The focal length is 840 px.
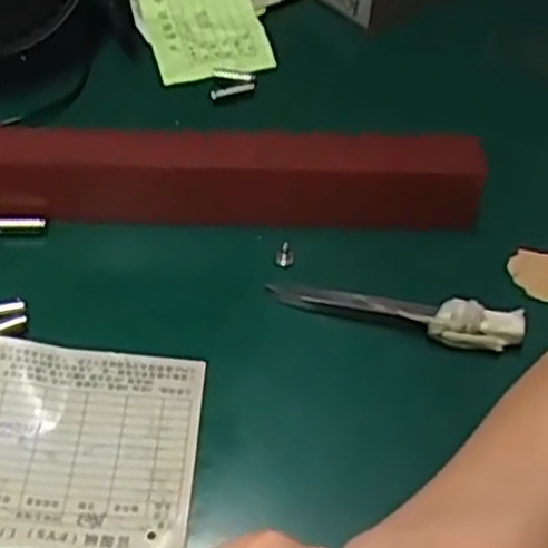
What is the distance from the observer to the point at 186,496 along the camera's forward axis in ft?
1.017

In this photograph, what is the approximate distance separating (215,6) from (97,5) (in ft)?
0.233

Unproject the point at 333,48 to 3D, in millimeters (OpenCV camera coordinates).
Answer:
(36, -141, 539)

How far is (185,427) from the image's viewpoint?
0.331 meters

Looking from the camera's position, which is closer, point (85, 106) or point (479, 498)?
point (479, 498)

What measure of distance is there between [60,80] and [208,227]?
141 mm

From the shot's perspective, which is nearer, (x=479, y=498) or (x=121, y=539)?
(x=479, y=498)

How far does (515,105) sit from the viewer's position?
53.6cm

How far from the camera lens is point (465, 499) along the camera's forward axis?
26.8 cm

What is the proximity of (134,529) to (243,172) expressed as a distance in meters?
0.163

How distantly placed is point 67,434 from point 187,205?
0.419 ft

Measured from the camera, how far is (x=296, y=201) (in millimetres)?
399

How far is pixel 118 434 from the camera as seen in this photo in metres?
0.328

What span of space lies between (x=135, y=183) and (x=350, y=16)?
20.5cm

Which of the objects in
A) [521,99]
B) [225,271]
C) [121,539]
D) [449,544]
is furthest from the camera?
[521,99]

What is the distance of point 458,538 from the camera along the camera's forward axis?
258 millimetres

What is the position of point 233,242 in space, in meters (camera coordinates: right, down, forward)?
(-0.020, -0.015, 0.404)

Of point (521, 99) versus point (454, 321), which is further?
point (521, 99)

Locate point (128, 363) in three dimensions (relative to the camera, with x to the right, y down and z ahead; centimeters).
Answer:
(-6.1, 3.8, 34.8)

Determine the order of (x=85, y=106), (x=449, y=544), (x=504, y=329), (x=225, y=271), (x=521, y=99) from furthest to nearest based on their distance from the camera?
(x=521, y=99)
(x=85, y=106)
(x=225, y=271)
(x=504, y=329)
(x=449, y=544)

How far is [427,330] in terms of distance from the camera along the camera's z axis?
14.26 inches

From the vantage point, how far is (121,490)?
312mm

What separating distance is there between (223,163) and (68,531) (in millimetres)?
172
